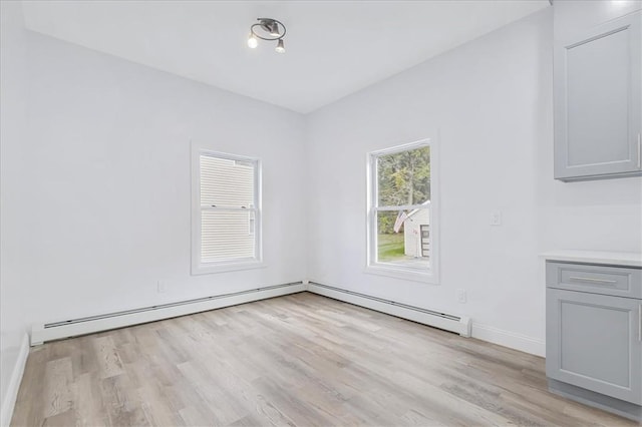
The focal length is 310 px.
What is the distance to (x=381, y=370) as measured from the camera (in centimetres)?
236

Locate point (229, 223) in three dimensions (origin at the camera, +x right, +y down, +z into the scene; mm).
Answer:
(-1254, 130, 4297)

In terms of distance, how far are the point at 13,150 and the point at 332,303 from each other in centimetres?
353

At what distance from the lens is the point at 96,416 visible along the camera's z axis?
1826mm

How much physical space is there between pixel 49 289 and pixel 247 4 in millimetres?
3110

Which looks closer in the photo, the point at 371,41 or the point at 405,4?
the point at 405,4

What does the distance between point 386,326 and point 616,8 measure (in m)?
3.09

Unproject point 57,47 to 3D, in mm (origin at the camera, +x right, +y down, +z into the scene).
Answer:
(-2534, -1598, 3027)

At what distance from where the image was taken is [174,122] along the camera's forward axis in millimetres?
3738

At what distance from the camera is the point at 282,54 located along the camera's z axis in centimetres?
332

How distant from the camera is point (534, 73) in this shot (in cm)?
264

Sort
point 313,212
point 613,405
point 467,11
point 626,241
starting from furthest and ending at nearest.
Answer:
point 313,212 → point 467,11 → point 626,241 → point 613,405

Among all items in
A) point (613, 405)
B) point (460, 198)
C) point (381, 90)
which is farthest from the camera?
point (381, 90)

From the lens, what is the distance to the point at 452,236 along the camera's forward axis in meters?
3.18

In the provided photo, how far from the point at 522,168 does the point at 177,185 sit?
141 inches

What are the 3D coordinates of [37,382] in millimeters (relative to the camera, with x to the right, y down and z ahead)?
(-1987, 1185, 2205)

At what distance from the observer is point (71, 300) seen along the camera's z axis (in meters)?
3.05

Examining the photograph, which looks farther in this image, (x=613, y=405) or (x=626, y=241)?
(x=626, y=241)

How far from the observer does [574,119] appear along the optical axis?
2160mm

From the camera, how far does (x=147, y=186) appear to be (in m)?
3.53

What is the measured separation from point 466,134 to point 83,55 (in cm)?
390

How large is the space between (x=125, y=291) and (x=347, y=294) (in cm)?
263

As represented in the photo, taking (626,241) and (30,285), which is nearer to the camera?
(626,241)
